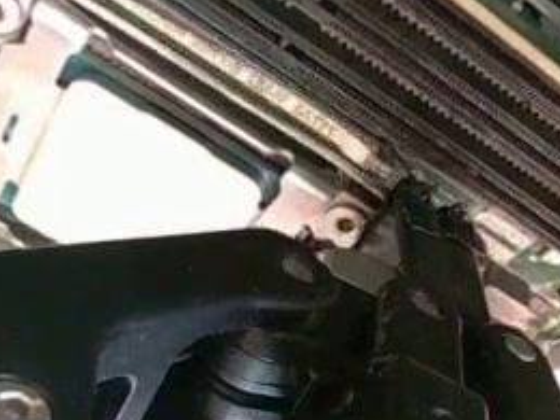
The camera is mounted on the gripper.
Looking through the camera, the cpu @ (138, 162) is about 6 inches away.
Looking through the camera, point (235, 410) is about 4 inches away.
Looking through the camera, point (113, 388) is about 4 inches away.
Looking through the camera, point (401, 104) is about 6 inches away.
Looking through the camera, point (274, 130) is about 6 inches away.
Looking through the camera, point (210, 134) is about 6 inches away.
